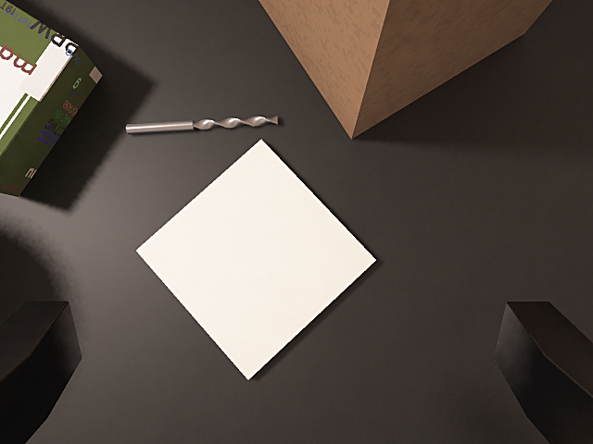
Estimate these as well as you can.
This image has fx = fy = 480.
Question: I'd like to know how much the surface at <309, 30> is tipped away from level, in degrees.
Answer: 90

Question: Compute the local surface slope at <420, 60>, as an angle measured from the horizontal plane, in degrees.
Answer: 90

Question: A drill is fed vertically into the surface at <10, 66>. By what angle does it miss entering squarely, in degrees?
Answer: 10

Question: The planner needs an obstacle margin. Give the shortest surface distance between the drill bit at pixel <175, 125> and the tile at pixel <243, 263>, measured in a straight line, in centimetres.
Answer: 0.8

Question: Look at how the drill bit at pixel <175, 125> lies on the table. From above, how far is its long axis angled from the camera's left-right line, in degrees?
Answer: 3

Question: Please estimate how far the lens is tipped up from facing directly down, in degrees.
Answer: 8

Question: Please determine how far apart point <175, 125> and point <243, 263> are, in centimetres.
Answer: 7.6

